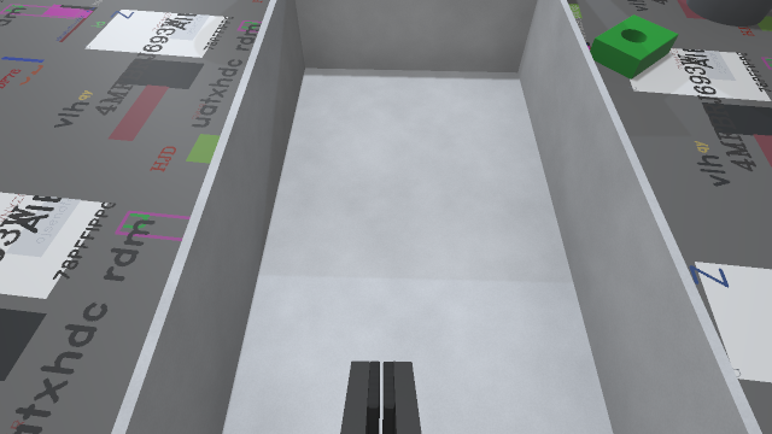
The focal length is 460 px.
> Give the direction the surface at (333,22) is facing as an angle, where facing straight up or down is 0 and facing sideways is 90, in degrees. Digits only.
90
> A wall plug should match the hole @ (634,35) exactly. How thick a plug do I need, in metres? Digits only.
0.022
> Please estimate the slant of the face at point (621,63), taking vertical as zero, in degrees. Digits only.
0
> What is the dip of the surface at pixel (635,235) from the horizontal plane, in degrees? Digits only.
90
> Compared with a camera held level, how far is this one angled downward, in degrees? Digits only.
52
